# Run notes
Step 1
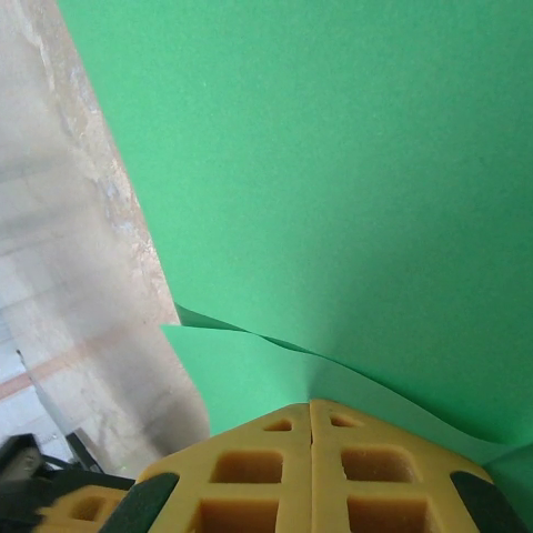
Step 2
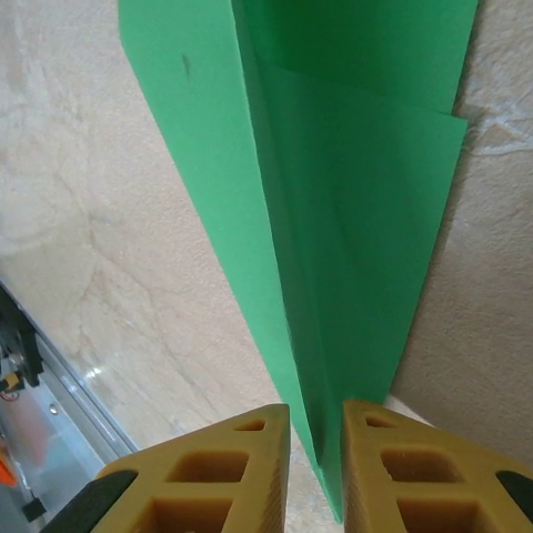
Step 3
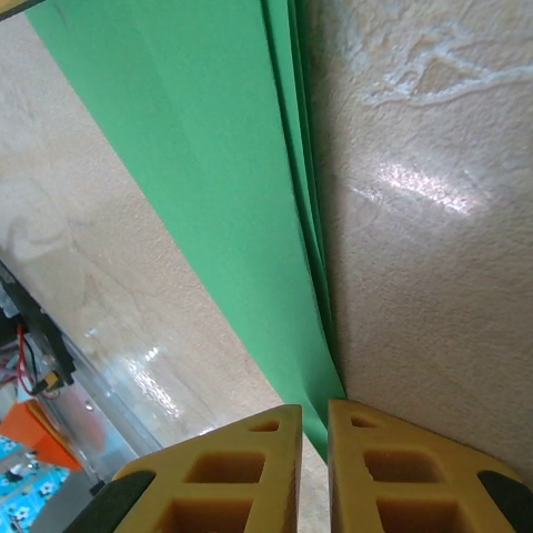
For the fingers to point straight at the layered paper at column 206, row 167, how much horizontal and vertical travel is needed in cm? left 2.1 / up 5.2
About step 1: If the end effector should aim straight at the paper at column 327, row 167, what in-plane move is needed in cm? right 0.1 / up 5.6
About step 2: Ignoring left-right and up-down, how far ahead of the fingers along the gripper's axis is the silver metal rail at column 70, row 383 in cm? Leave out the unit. 16.5
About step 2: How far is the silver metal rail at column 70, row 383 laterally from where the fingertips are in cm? left 17.5
